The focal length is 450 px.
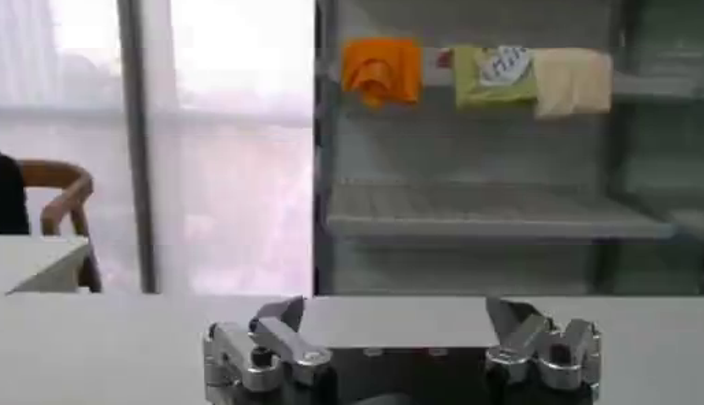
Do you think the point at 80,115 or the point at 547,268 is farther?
the point at 80,115

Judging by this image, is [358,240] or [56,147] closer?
[358,240]

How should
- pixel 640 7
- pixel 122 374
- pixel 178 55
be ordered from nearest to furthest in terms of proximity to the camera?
pixel 122 374, pixel 640 7, pixel 178 55

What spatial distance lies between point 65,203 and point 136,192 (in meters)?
0.454

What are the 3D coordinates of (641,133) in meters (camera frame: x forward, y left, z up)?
(1.320, -0.877, 0.209)

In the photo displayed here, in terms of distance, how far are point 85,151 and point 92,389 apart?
155.0 centimetres

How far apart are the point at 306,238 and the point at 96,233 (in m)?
0.812

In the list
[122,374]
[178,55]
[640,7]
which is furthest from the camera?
[178,55]

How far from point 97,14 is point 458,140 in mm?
1317

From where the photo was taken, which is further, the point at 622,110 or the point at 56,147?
the point at 56,147

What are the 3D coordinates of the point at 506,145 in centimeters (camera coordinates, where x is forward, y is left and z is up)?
(144.3, -50.1, 18.5)

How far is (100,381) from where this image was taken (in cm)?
41.1

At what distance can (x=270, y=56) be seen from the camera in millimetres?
1588

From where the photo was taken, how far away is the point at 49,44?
5.299ft

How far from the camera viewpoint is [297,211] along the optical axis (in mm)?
1714

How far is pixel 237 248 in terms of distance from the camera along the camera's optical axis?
176.4 centimetres

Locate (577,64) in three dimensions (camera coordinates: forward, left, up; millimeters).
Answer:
(1035, -532, 325)

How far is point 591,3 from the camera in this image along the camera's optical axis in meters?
1.372

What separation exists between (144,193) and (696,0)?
181.7 centimetres

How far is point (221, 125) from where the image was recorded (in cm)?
165.5

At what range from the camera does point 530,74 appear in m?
1.030

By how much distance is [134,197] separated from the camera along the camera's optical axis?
1.716m

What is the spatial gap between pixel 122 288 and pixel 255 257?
54.8cm
